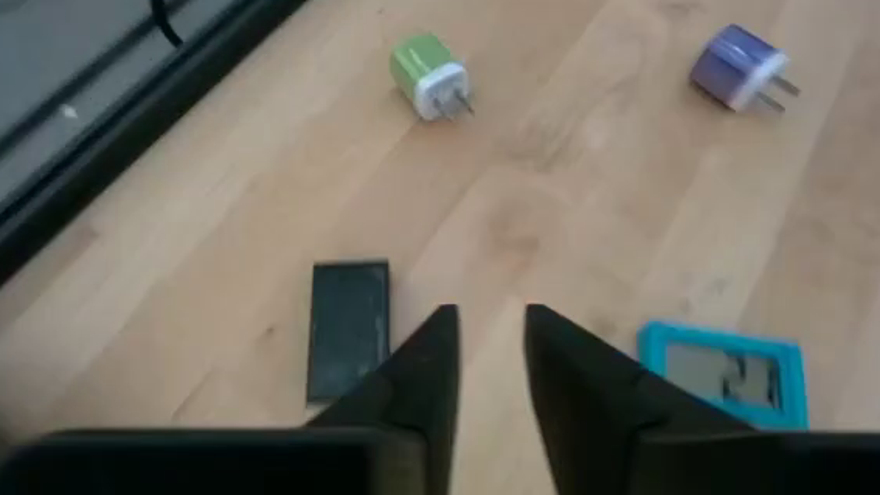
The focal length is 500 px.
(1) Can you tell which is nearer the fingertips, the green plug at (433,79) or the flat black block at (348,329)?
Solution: The flat black block
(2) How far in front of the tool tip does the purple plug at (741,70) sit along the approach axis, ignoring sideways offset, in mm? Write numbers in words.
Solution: One hundred seventy millimetres
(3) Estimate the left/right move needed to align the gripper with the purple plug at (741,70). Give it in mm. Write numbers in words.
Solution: One hundred forty-one millimetres right
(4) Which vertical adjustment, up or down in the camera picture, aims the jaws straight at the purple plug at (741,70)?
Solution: Up
